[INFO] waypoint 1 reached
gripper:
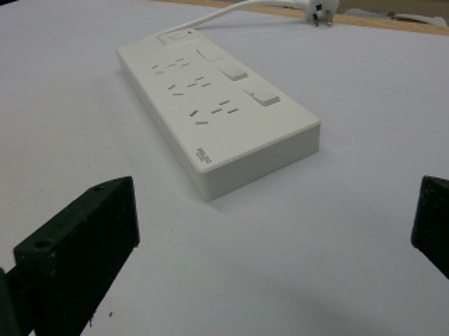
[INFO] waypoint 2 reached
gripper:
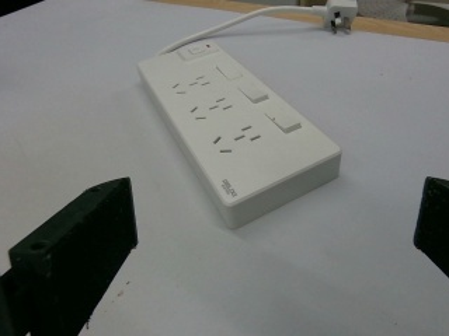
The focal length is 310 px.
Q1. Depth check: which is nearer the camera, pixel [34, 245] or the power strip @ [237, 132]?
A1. Pixel [34, 245] is closer to the camera.

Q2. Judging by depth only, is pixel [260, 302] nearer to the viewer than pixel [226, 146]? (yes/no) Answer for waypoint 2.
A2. yes

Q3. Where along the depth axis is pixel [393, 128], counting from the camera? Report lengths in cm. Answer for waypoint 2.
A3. 23.6 cm, roughly.

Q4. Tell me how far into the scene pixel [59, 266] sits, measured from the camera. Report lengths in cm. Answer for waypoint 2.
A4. Looks like 6.5 cm.

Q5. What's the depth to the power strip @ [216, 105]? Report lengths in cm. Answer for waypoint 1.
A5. Approximately 21.4 cm.

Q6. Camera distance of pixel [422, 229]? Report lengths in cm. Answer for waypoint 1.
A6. 8.7 cm or so.

